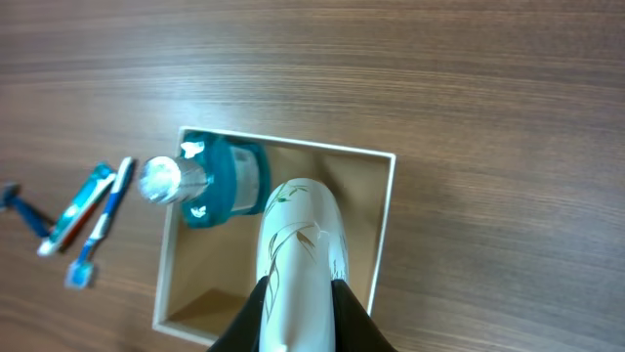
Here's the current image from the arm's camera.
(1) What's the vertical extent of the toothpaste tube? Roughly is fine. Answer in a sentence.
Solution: Its top is 2 cm up.
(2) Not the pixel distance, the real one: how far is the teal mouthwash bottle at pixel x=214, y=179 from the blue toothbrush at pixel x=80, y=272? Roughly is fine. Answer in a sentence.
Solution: My estimate is 32 cm.
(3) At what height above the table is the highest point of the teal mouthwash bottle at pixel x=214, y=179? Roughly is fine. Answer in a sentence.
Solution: Its top is 17 cm up.
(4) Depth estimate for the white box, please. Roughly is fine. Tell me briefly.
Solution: Roughly 36 cm.
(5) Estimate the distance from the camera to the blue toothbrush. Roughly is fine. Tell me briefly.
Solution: Close to 42 cm.
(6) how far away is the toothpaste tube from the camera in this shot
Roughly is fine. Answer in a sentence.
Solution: Its depth is about 40 cm.
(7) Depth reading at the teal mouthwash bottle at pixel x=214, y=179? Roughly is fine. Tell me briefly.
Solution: 24 cm from the camera.
